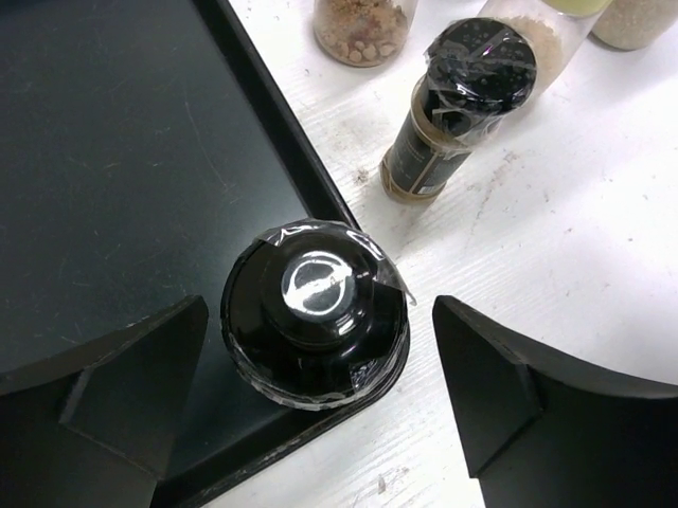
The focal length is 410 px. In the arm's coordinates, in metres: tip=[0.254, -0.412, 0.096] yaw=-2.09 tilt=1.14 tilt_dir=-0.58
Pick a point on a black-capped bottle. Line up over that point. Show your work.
Black-capped bottle: pixel (315, 318)
Going straight down, the gripper lands at: (318, 305)
Offset right in the picture ≈ -0.004 m
Offset up in the picture ≈ -0.009 m
Picture right, in the arm's axes = (cos(yaw), sin(yaw)) = (cos(-2.09), sin(-2.09)) = (-0.496, -0.868)
Picture up, in the arm's axes = (-sin(yaw), cos(yaw)) = (0.868, -0.496)
Move = offset right * picture right + offset up * picture up = -0.004 * (-0.496, -0.868) + (-0.009) * (0.868, -0.496) = (-0.006, 0.008) m
New position = tip + move = (0.254, -0.412) + (-0.006, 0.008) = (0.248, -0.404) m
Distance to move = sqrt((-0.006)^2 + 0.008^2) = 0.010 m
Lined up already (within 0.02 m)? 0.010 < 0.02, so yes
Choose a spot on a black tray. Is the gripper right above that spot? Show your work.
Black tray: pixel (106, 159)
Going straight down, the gripper lands at: (318, 305)
Offset right in the picture ≈ -0.117 m
Offset up in the picture ≈ 0.096 m
Picture right, in the arm's axes = (cos(yaw), sin(yaw)) = (cos(-2.09), sin(-2.09)) = (-0.496, -0.868)
Picture up, in the arm's axes = (-sin(yaw), cos(yaw)) = (0.868, -0.496)
Move = offset right * picture right + offset up * picture up = -0.117 * (-0.496, -0.868) + 0.096 * (0.868, -0.496) = (0.141, 0.054) m
New position = tip + move = (0.254, -0.412) + (0.141, 0.054) = (0.395, -0.358) m
Distance to move = sqrt(0.141^2 + 0.054^2) = 0.151 m
Lined up (within 0.02 m)? 0.151 >= 0.02, so no
